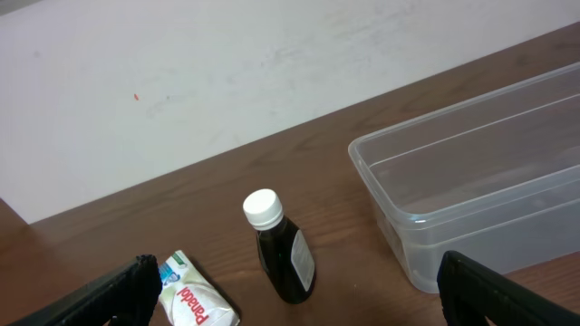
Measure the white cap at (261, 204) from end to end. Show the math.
Actual span ~ 3.3 cm
Edges: (254, 191), (272, 226)
Apparent span = sqrt((272 - 254)**2 + (226 - 191)**2) = 39 px
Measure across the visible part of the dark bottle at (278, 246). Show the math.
Actual span ~ 4.3 cm
Edges: (259, 255), (302, 236)
Apparent span = sqrt((302 - 259)**2 + (255 - 236)**2) = 47 px
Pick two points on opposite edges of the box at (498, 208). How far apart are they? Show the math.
Actual span ~ 15.8 cm
Edges: (462, 103), (519, 268)
Apparent span = sqrt((519 - 462)**2 + (268 - 103)**2) = 175 px
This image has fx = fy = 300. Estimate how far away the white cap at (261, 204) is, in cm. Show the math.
Depth = focal length * actual span / apparent span = 300 * 3.3 / 39 = 25.4 cm
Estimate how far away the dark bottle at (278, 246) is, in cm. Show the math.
Depth = focal length * actual span / apparent span = 300 * 4.3 / 47 = 27.4 cm
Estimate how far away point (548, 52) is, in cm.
54.2
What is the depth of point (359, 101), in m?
0.618
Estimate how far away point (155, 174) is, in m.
0.627
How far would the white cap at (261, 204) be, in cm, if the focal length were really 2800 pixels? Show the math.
Depth = focal length * actual span / apparent span = 2800 * 3.3 / 39 = 236.9 cm
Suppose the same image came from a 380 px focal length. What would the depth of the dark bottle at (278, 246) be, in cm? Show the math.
Depth = focal length * actual span / apparent span = 380 * 4.3 / 47 = 34.8 cm
